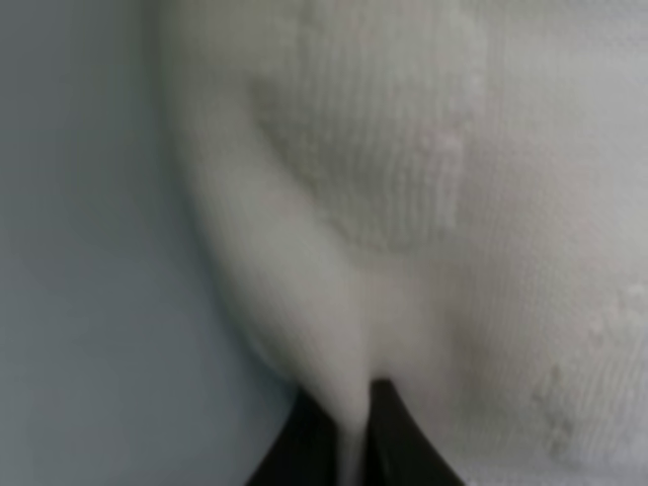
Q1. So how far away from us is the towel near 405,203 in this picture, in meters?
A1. approx. 0.094 meters

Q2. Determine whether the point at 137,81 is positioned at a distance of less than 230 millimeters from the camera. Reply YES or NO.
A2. YES

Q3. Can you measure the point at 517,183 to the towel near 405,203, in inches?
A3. approx. 0.7 inches

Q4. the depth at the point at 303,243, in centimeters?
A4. approx. 9.7 centimeters

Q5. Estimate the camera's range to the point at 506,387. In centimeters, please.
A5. approx. 10.5 centimeters

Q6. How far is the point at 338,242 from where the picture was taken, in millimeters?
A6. approx. 98 millimeters

